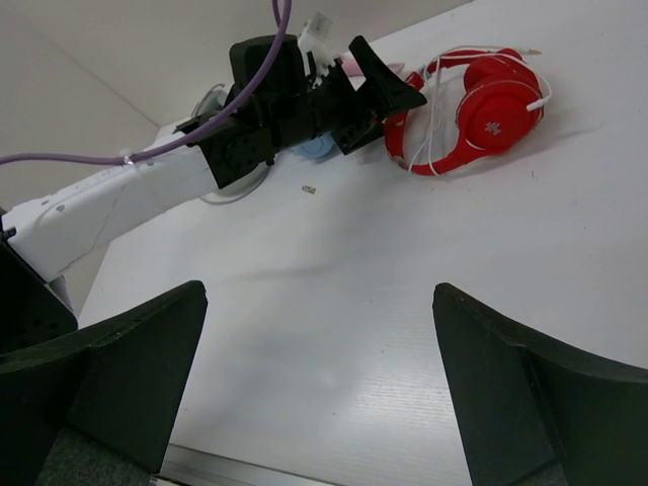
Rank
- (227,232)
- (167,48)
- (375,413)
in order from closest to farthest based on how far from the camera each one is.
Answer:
1. (375,413)
2. (227,232)
3. (167,48)

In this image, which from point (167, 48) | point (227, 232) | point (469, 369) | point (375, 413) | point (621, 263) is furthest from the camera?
point (167, 48)

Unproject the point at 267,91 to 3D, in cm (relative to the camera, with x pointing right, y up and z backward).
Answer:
(-6.7, 15.4, -41.0)

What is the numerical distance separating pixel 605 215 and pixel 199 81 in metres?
0.81

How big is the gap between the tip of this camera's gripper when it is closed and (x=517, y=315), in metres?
0.31

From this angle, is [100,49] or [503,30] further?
[100,49]

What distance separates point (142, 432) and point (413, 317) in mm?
368

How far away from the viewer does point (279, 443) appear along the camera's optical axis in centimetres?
45.6

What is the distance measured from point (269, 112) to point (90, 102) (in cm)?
69.9

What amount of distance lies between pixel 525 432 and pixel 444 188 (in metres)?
0.44

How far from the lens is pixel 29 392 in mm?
64

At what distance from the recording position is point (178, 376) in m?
0.12

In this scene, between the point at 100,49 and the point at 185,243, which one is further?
the point at 100,49

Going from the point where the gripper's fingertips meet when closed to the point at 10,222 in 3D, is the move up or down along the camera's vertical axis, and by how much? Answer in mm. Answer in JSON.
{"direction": "up", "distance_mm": 34}

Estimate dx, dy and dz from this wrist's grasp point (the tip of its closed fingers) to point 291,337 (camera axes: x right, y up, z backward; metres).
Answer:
(-0.048, -0.107, -0.366)

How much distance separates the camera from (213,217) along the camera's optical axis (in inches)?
28.63

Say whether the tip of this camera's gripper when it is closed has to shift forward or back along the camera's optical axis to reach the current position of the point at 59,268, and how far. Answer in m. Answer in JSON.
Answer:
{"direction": "forward", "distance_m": 0.198}

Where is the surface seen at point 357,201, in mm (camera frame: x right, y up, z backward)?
(35, 54, -562)

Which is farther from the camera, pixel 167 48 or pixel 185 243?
pixel 167 48

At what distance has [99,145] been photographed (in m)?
0.90

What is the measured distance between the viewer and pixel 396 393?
414 millimetres

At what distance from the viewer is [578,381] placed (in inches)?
2.45

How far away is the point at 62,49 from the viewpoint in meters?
0.84

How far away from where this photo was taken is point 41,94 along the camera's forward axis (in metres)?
0.80

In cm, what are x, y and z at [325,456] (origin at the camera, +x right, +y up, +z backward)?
(-0.8, -23.1, -42.3)

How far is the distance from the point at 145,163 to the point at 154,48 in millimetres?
571

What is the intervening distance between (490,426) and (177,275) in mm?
683
